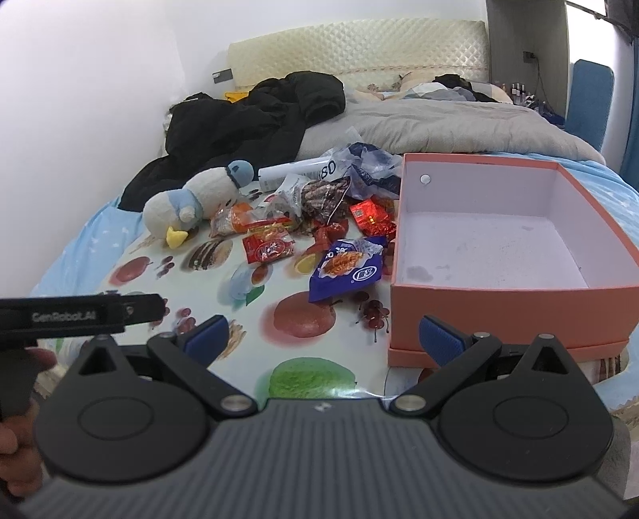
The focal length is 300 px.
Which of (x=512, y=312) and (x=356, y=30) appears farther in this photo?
(x=356, y=30)

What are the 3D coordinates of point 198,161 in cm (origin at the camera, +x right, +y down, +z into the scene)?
(-35.7, -24.8, 76.4)

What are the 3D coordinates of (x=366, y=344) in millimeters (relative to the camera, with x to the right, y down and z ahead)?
(49, 111, 327)

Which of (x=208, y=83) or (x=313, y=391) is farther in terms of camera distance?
(x=208, y=83)

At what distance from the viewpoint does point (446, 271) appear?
400 millimetres

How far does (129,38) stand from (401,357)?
216.8 centimetres

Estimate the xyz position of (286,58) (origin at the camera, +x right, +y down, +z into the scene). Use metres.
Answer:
(-0.252, -1.293, 1.705)

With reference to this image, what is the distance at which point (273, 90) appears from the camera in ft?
3.041

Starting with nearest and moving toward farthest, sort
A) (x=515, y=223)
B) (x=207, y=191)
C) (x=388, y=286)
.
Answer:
(x=388, y=286) → (x=515, y=223) → (x=207, y=191)

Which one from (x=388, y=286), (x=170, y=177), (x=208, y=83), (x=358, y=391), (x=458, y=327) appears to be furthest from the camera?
(x=208, y=83)

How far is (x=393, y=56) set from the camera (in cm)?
161.6

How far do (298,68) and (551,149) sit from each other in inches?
65.56

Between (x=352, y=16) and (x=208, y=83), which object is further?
(x=208, y=83)

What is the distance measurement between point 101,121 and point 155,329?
1.462 metres

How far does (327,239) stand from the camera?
1.454 ft

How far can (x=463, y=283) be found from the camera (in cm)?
37.5

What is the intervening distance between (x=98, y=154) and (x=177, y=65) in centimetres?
113.1

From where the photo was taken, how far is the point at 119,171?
134.0 centimetres

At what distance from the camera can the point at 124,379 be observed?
0.055m

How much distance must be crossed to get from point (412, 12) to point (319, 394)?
2.178 meters

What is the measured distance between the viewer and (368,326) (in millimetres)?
350

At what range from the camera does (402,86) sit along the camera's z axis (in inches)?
62.31

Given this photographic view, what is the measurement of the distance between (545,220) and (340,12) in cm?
191.3
